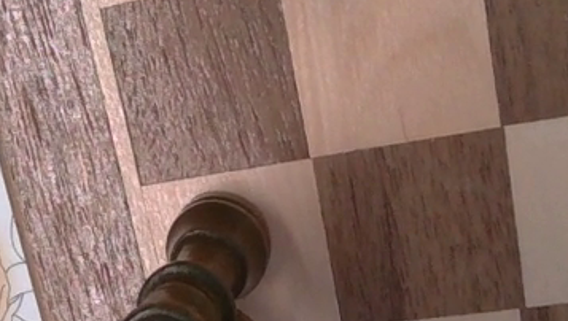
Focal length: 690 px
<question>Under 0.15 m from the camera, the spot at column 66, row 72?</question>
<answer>Yes</answer>
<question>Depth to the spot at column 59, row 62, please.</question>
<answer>11.4 cm</answer>
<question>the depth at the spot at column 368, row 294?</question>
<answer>11.8 cm</answer>
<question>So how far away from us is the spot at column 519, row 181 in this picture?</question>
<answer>11.2 cm</answer>
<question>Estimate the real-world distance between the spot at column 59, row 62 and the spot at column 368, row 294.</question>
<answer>6.6 cm</answer>
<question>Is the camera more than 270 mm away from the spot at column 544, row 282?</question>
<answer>No</answer>
